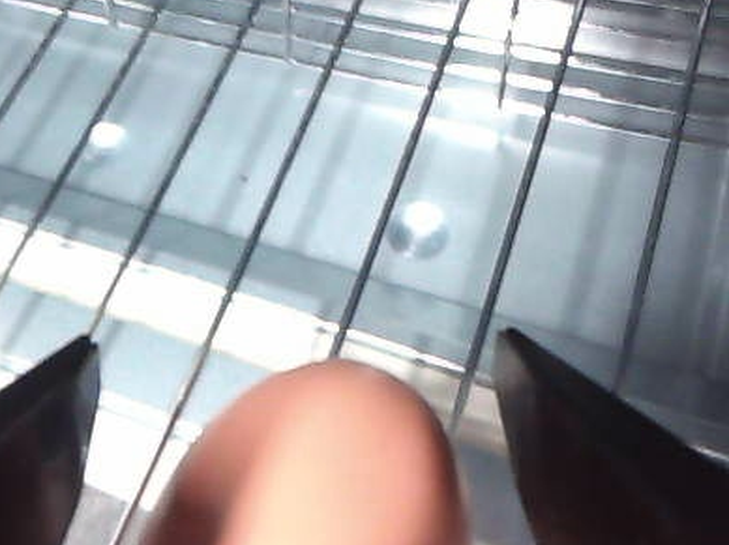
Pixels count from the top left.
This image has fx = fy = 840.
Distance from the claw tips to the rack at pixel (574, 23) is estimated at 15.2 centimeters.
